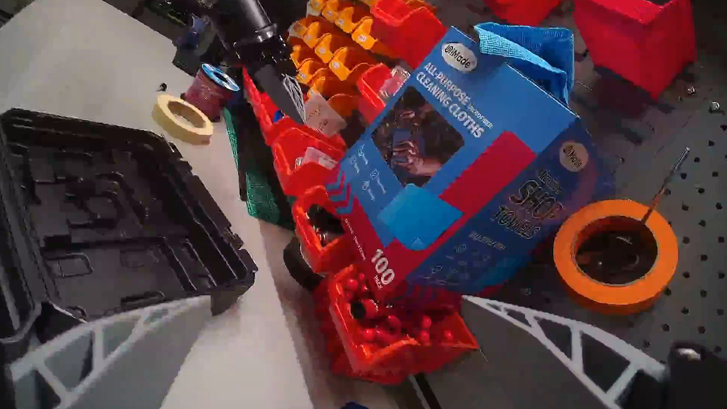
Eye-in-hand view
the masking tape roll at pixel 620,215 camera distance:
34 cm
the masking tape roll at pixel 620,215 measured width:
11 cm
